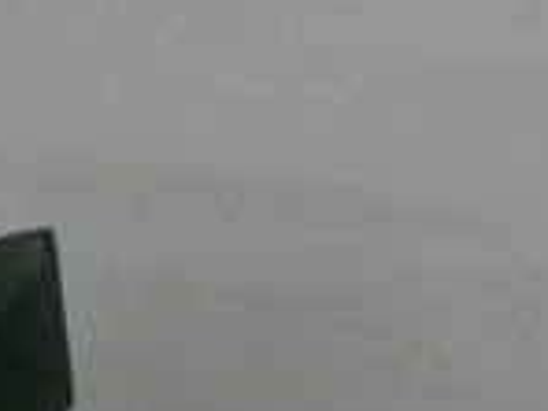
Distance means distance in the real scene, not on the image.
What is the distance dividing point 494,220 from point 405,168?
2.4 cm

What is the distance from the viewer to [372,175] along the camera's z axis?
0.19 m

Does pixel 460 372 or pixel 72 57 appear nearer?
pixel 460 372

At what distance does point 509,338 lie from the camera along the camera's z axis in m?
0.16

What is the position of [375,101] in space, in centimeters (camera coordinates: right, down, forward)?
(2.6, -2.6, 20.1)

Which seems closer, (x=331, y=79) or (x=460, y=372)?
(x=460, y=372)

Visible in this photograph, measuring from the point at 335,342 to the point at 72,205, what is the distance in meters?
0.06

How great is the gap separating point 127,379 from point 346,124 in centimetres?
8.2

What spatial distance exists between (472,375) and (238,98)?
8.6 centimetres

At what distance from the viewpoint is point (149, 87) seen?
0.641 ft

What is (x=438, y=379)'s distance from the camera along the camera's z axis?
155 millimetres

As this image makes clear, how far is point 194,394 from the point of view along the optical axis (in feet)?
0.49

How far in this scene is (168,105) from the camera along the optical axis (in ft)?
0.63

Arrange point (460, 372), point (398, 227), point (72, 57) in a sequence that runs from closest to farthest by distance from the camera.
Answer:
point (460, 372) < point (398, 227) < point (72, 57)

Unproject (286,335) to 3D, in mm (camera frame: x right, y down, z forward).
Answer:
(3, 26, 158)

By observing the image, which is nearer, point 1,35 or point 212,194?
point 212,194

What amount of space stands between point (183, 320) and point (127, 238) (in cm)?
2.2

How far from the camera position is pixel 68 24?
0.675 ft

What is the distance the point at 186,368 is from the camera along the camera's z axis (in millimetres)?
151

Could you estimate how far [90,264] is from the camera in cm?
16.4

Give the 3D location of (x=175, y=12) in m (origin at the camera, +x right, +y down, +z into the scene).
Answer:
(-0.025, -0.049, 0.213)

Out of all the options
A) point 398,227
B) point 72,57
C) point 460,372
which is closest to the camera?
point 460,372

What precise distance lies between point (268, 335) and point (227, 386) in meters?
0.01
